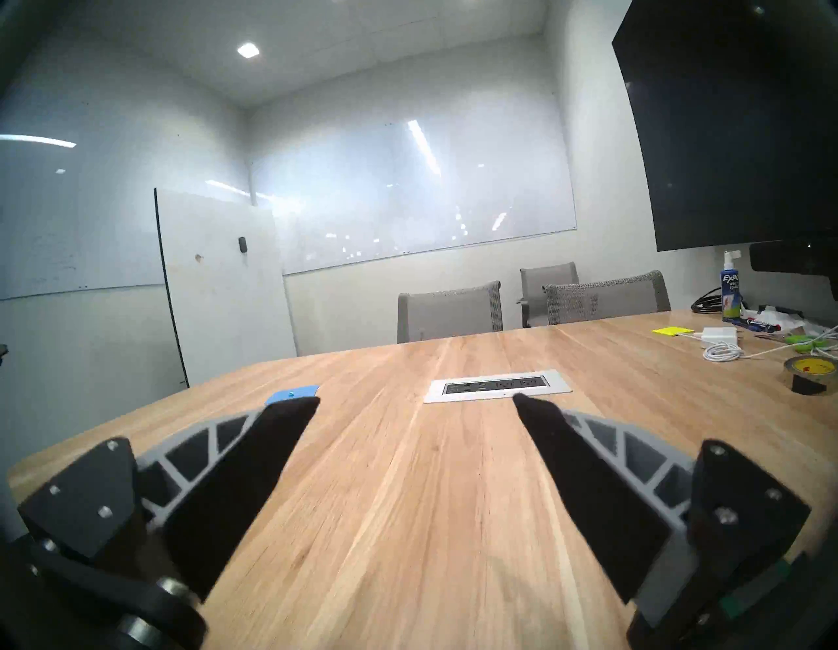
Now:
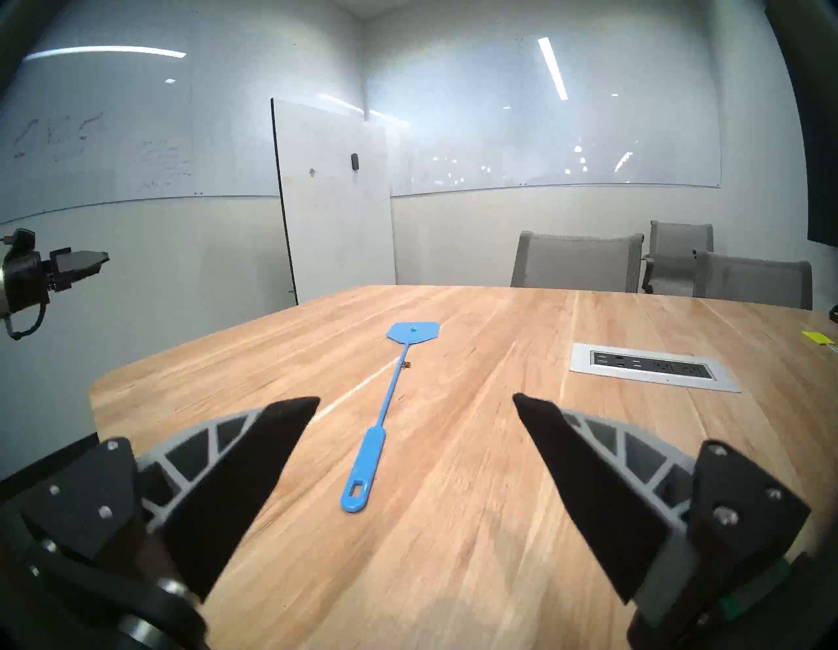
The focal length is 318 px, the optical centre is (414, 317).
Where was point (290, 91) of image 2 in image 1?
[174, 180]
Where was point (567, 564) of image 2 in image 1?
[386, 551]
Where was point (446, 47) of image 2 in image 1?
[323, 135]
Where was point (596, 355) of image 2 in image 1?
[449, 387]
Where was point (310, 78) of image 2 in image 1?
[195, 168]
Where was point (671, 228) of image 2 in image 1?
[539, 272]
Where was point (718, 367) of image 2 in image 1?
[555, 375]
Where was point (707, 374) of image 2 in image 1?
[543, 383]
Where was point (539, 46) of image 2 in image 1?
[409, 128]
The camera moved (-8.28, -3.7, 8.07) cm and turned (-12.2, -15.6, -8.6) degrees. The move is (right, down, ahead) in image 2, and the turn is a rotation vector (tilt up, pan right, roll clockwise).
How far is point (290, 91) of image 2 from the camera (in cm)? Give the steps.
Match in image 1: (174, 180)
Lens distortion: too large to triangulate
Depth ≈ 225.8 cm
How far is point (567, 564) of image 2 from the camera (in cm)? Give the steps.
Match in image 1: (386, 551)
Lens distortion: too large to triangulate
Depth ≈ 18.9 cm
